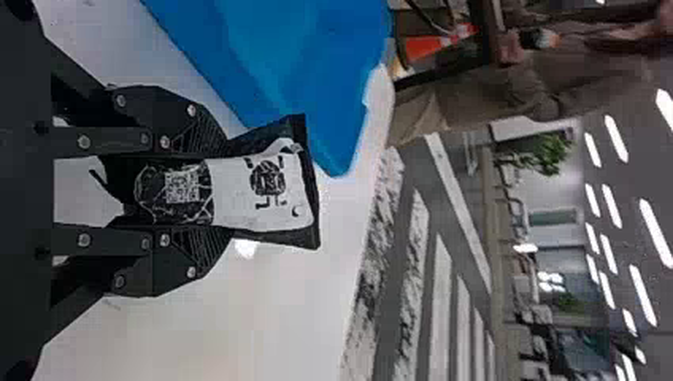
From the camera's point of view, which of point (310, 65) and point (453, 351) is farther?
point (453, 351)

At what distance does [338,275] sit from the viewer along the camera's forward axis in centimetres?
39.7

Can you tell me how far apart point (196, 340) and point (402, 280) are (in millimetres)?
2384

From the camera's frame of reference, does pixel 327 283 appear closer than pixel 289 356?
No

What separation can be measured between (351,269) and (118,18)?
0.332 meters

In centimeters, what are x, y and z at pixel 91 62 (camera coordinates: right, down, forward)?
(-13.9, -7.1, 19.0)

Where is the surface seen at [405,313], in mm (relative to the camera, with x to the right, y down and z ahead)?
(455, 881, 2434)

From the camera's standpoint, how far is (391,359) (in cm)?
215.6

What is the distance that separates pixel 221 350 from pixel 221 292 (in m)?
0.040

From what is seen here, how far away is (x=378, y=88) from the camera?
1.946 feet

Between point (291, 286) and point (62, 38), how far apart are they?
0.243 m

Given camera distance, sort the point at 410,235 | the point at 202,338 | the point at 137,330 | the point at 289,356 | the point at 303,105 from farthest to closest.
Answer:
the point at 410,235 > the point at 303,105 > the point at 289,356 > the point at 202,338 > the point at 137,330

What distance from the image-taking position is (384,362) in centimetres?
207.0

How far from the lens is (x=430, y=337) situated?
2.802m

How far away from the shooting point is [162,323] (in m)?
0.211

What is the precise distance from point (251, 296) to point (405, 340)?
2.360 m

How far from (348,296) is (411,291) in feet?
7.667

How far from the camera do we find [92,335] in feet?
0.582

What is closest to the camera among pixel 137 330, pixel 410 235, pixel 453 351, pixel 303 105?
pixel 137 330

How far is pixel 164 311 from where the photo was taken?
21.3cm

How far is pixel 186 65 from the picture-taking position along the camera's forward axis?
248 mm

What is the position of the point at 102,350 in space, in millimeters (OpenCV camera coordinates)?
(-127, 85, 181)

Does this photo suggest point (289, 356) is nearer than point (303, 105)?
Yes
